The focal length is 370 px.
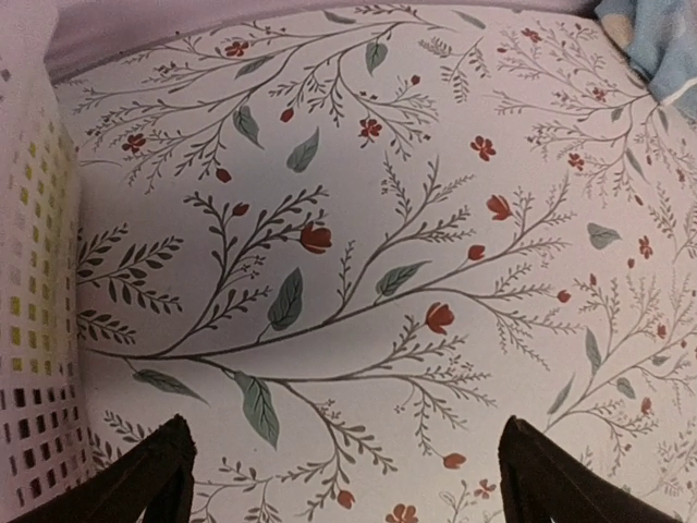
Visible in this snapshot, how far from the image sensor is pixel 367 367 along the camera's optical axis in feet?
0.563

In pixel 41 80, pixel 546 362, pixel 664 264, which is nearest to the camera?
pixel 41 80

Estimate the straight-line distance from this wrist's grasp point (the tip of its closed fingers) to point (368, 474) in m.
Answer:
0.084

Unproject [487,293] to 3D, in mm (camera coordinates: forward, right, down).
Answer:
(186, 75, 20)

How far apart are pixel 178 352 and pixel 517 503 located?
157mm

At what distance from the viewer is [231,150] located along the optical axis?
19.6 cm

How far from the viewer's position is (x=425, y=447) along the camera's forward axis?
16.3cm

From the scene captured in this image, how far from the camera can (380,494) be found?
0.510 feet

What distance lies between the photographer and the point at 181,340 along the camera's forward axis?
0.167m

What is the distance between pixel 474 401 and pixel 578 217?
0.437 feet

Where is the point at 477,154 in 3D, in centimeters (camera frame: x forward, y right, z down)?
(20.8, 7.9, -6.2)

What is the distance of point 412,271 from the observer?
0.186 metres

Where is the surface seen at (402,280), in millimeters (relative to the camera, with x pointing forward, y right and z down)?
(184, 28, 12)

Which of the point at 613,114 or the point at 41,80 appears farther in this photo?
the point at 613,114

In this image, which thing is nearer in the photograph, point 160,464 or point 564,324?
point 160,464

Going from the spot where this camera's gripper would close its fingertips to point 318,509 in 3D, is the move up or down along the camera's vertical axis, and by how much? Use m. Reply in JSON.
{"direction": "down", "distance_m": 0.070}

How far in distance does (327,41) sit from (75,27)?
19.2 centimetres

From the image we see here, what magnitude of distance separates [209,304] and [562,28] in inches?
14.40

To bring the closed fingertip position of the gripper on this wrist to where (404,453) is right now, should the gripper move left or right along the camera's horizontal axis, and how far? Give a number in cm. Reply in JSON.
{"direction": "right", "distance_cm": 2.8}

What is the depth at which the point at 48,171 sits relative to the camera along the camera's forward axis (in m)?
0.128

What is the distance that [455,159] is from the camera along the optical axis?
206 millimetres

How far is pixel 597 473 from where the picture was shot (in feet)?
0.533

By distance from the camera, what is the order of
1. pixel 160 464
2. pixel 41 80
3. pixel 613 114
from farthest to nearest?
pixel 613 114, pixel 41 80, pixel 160 464

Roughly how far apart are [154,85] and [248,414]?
209 mm

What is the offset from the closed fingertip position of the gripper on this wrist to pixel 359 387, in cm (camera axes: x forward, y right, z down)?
(7.5, 0.6, 1.0)

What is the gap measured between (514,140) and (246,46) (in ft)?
0.617
